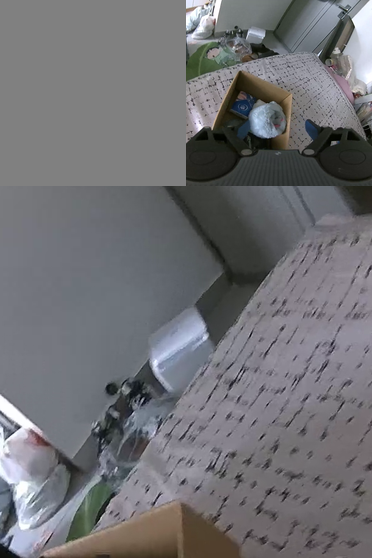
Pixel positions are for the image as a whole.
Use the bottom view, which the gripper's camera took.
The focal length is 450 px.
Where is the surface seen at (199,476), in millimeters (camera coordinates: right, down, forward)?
(13, 101, 434)

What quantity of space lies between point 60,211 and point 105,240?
0.603ft

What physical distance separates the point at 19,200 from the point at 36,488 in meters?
0.890

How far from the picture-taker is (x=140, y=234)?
4.938ft

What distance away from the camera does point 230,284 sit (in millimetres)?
1744

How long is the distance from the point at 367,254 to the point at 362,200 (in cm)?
21.8

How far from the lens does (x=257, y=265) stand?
5.271 feet

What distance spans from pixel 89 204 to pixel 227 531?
4.166ft

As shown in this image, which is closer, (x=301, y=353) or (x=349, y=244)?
(x=301, y=353)

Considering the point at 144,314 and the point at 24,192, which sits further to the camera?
the point at 144,314

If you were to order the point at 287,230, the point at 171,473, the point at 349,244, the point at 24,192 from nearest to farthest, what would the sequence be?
the point at 171,473, the point at 349,244, the point at 24,192, the point at 287,230

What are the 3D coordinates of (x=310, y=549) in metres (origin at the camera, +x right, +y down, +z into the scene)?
(0.093, 0.131, 0.312)

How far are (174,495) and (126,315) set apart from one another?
112.5cm

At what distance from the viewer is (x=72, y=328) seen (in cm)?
139.5

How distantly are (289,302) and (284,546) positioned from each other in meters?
0.310

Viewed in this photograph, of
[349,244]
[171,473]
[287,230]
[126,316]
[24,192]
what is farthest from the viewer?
[126,316]

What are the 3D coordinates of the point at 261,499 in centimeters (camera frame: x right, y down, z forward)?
(6.4, 10.8, 37.6)

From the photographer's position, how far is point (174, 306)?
1.615m

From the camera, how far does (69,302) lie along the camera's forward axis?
1382 millimetres

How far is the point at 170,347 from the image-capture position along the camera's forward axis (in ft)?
4.541

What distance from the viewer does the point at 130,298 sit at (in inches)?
59.31

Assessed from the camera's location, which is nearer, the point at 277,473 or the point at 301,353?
the point at 277,473

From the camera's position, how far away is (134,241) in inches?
58.92
